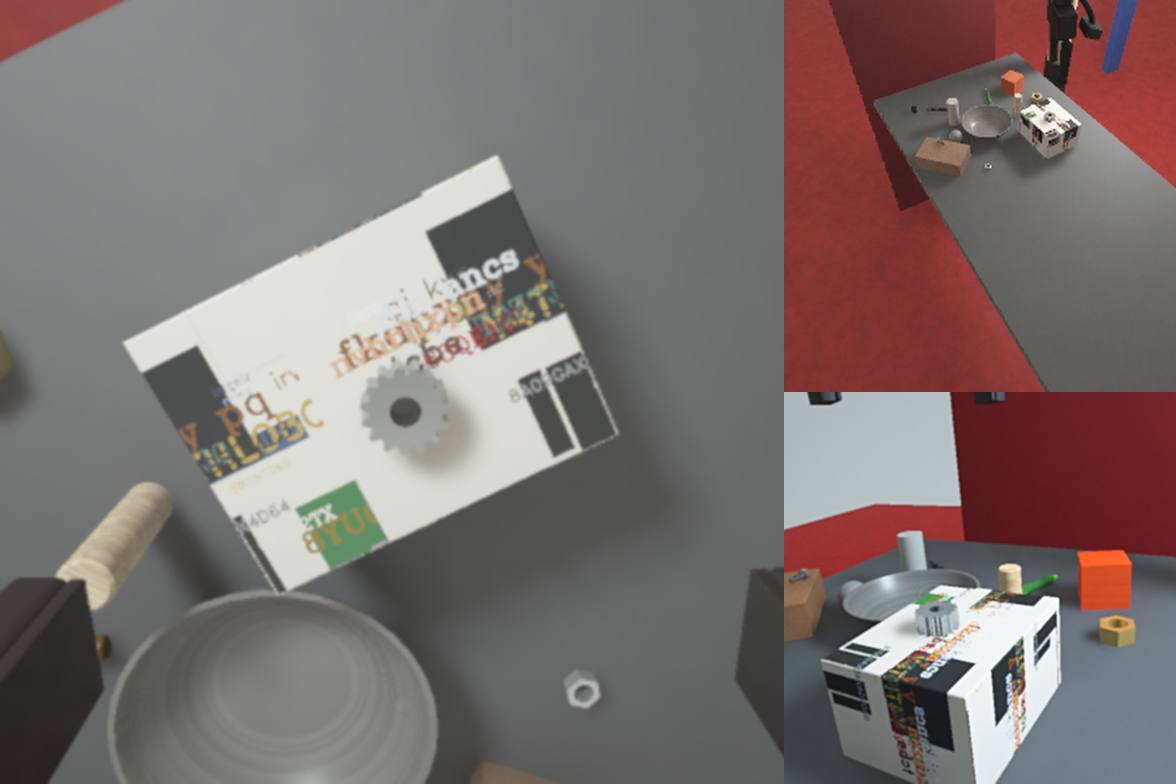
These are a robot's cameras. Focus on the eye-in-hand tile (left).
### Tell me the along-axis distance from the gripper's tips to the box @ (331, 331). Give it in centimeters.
14.8 centimeters

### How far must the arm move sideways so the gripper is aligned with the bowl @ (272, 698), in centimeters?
left by 7.6 centimeters

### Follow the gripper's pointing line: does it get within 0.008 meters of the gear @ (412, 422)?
no

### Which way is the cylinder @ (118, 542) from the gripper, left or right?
left

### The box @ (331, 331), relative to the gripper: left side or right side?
left

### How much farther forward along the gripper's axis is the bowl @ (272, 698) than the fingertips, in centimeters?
21.0 centimeters

